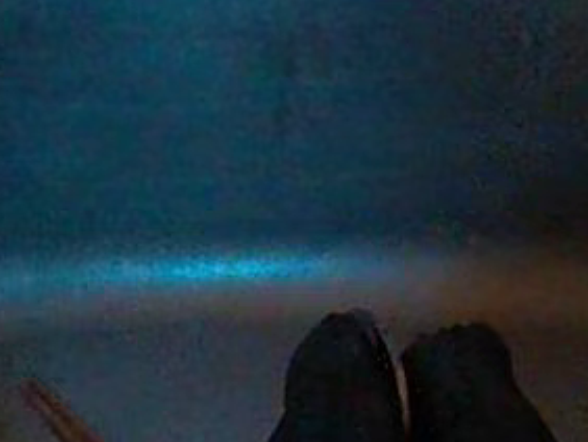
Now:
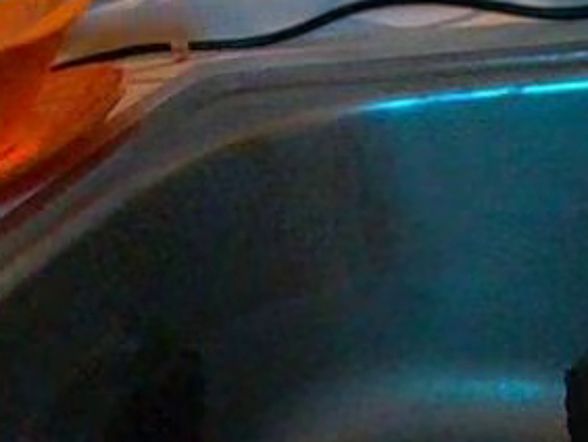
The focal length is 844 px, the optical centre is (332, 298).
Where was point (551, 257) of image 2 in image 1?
[124, 124]
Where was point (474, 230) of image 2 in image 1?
[32, 98]
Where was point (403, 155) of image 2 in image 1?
out of view
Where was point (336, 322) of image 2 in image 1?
out of view
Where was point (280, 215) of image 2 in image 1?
out of view
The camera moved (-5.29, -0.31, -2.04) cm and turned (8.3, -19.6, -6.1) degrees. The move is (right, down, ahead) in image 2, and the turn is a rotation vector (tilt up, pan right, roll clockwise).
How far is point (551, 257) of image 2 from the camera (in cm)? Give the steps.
In image 1: (124, 124)
Lens distortion: small
Corrected for the turn = (124, 124) rotated by (-8.3, 19.6, 6.1) degrees = (431, 247)
Shift in x = 431 − 551 = -120 px
Pixels from centre = 431 − 332 = 99 px
Depth = (focal length × move right − pixels from centre × move ahead) / shift = (844 × (-5.29) − 99 × (-2.04)) / (-120) = (-4464.76 − (-201.96)) / (-120) = -4262.8 / (-120) = 35.5 cm
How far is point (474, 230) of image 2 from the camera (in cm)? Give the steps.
In image 1: (32, 98)
Lens distortion: small
Corrected for the turn = (32, 98) rotated by (-8.3, 19.6, 6.1) degrees = (350, 218)
Shift in x = 350 − 474 = -124 px
Pixels from centre = 350 − 332 = 18 px
Depth = (focal length × move right − pixels from centre × move ahead) / shift = (844 × (-5.29) − 18 × (-2.04)) / (-124) = (-4464.76 − (-36.72)) / (-124) = -4428.04 / (-124) = 35.7 cm
